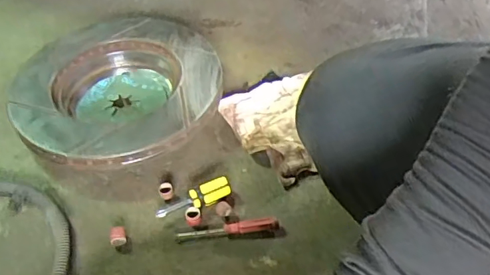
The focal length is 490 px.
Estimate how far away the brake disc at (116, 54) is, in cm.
60.0
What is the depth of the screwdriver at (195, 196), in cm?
50.3
